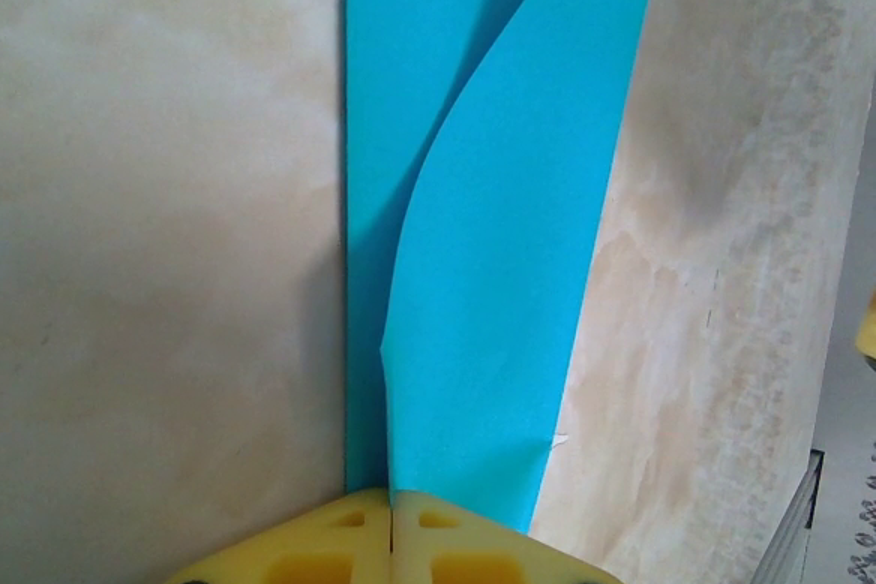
Is the fingertip distance to the turquoise paper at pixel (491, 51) shorter than 31 mm? Return a boolean.
False

